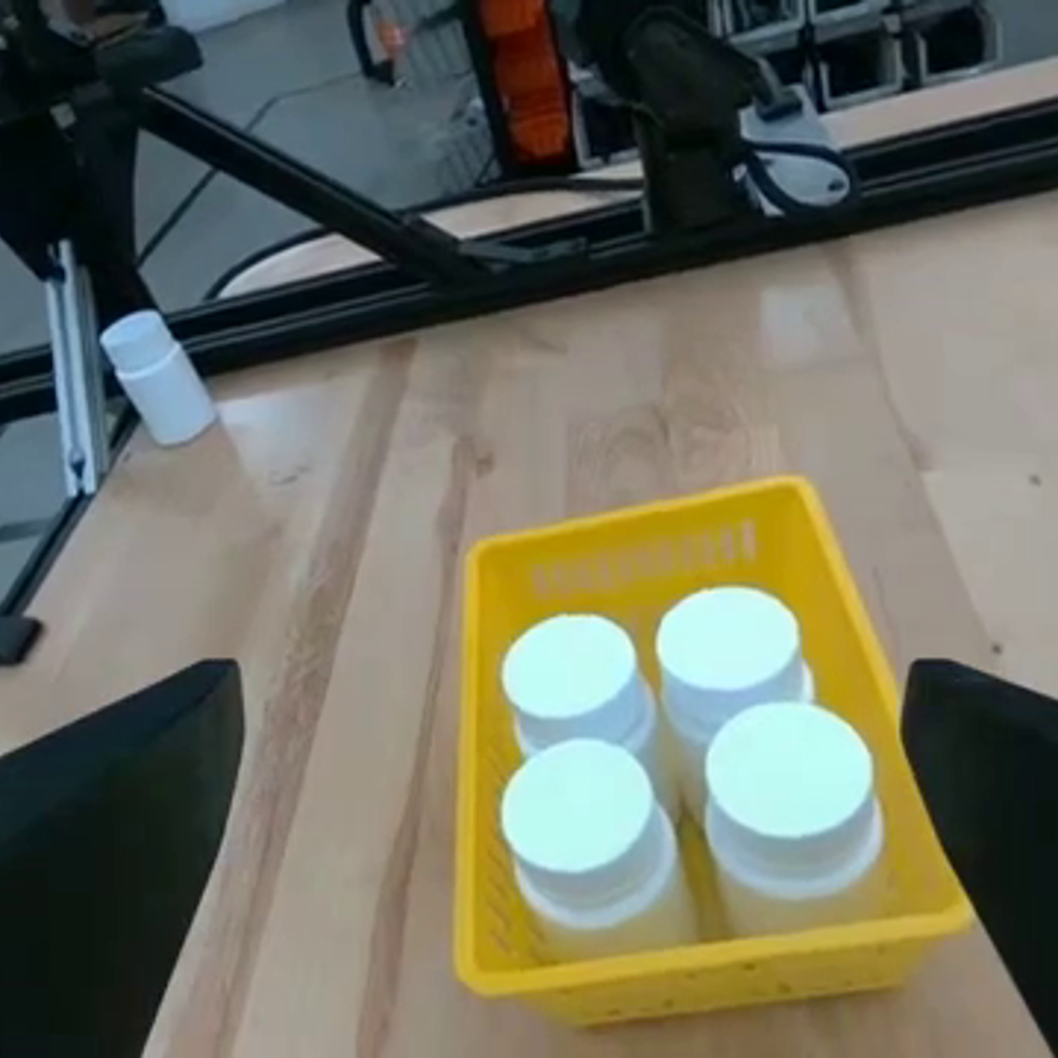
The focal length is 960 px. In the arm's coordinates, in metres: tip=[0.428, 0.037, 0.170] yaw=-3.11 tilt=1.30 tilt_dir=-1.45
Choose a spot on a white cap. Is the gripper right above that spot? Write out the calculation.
White cap: at (580, 818)
Going straight down, the gripper lands: below the picture
Error right in the picture ≈ -0.017 m
Error up in the picture ≈ 0.057 m
Picture right, in the arm's axes = (cos(yaw), sin(yaw)) = (cos(-3.11), sin(-3.11)) = (-1.000, -0.032)
Picture up, in the arm's axes = (-sin(yaw), cos(yaw)) = (0.032, -1.000)
Move = error right × picture right + error up × picture up = -0.017 × (-1.000, -0.032) + 0.057 × (0.032, -1.000) = (0.019, -0.056) m
Target = tip + move = (0.428, 0.037) + (0.019, -0.056) = (0.447, -0.019) m
Distance to move = √(0.019² + (-0.056)²) = 0.059 m
Lined up (within 0.02 m)? 0.059 ≥ 0.02, so no
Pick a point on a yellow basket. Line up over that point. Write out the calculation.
Yellow basket: at (612, 562)
Going straight down, the gripper lands: below the picture
Error right in the picture ≈ -0.002 m
Error up in the picture ≈ 0.168 m
Picture right, in the arm's axes = (cos(yaw), sin(yaw)) = (cos(-3.11), sin(-3.11)) = (-1.000, -0.032)
Picture up, in the arm's axes = (-sin(yaw), cos(yaw)) = (0.032, -1.000)
Move = error right × picture right + error up × picture up = -0.002 × (-1.000, -0.032) + 0.168 × (0.032, -1.000) = (0.007, -0.168) m
Target = tip + move = (0.428, 0.037) + (0.007, -0.168) = (0.435, -0.131) m
Distance to move = √(0.007² + (-0.168)²) = 0.168 m
Lined up already (within 0.02 m)? 0.168 ≥ 0.02, so no
